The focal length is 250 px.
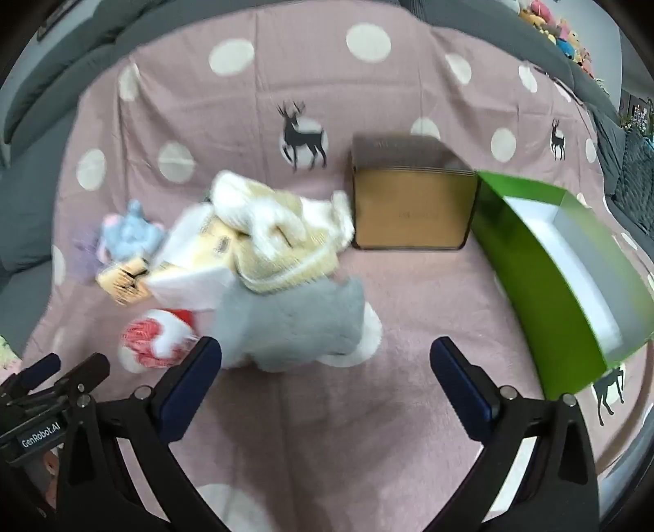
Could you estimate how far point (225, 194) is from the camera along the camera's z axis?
0.311m

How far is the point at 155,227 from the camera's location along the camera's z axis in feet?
1.052

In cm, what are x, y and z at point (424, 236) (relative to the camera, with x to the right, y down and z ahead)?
(13.7, -4.5, 33.6)

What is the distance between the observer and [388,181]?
0.933 ft

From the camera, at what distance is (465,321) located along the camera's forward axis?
0.253 meters

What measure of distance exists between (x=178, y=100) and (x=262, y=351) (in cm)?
45.1

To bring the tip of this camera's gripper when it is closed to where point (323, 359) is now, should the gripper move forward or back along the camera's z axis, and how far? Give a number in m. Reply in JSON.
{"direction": "forward", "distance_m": 0.111}

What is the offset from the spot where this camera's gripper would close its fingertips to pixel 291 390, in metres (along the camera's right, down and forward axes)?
(-0.036, 0.079, 0.090)

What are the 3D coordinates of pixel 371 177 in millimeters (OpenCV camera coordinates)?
(52, -109, 283)

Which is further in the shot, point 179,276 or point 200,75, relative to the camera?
point 200,75

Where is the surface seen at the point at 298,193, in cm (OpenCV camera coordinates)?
(-5.5, -14.0, 45.1)

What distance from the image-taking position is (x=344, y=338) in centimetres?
25.5

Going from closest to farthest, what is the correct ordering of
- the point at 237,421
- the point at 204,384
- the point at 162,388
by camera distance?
the point at 162,388, the point at 204,384, the point at 237,421

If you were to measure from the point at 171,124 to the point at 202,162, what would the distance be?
104mm

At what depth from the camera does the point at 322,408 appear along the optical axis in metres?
0.205

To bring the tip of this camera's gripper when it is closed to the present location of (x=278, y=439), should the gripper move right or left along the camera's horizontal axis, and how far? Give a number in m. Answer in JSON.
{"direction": "left", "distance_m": 0.045}

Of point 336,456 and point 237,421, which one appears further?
point 237,421

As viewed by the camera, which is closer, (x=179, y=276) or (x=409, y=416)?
(x=409, y=416)

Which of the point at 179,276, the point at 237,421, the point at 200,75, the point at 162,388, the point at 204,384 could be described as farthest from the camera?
the point at 200,75

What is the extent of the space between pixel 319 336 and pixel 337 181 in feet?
0.988

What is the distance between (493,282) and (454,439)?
0.693 feet

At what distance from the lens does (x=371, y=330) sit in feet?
0.849

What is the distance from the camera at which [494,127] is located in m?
0.418

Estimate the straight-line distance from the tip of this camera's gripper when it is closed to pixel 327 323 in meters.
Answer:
0.143

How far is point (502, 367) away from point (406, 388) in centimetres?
11.4

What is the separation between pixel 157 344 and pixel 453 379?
247 mm

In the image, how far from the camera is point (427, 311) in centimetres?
26.9
